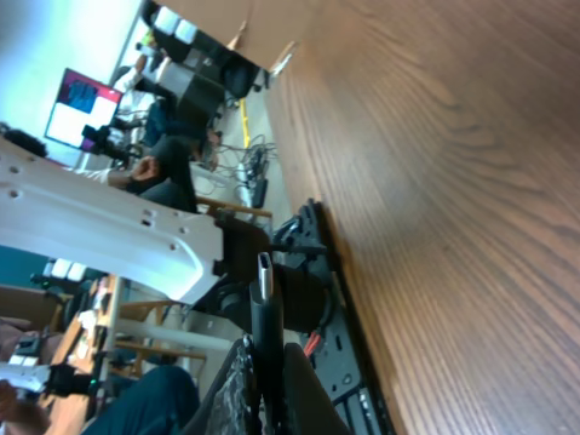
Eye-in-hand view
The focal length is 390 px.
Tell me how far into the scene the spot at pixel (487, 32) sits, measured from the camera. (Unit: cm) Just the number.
39.0
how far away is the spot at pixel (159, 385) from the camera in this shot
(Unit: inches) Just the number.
39.3
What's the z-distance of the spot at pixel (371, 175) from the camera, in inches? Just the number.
18.5
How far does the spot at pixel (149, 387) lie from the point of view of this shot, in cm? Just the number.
100.5
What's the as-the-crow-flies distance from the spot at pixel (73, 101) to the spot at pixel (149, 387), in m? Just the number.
2.445
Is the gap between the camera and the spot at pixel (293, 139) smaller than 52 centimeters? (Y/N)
N
